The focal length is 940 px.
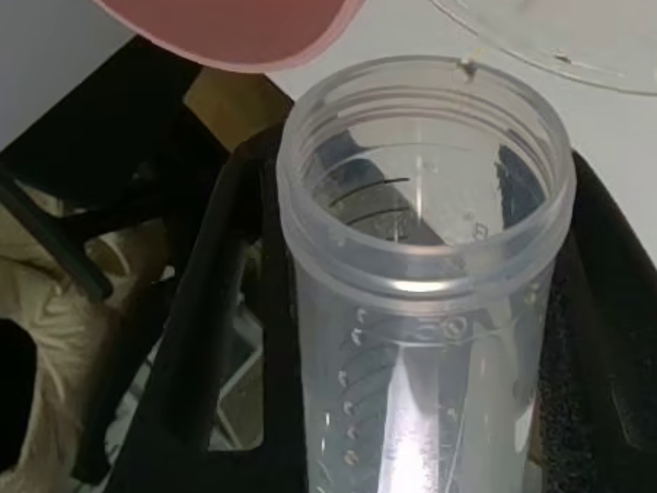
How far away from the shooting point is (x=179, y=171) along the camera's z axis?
127.3 centimetres

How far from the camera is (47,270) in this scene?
4.043ft

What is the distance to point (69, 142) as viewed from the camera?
3.628 feet

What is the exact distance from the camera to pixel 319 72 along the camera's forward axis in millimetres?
370

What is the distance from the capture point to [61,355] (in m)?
1.226

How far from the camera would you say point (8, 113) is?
69.9 cm

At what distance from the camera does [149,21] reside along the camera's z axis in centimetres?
25.4

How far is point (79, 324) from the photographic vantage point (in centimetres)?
123.7
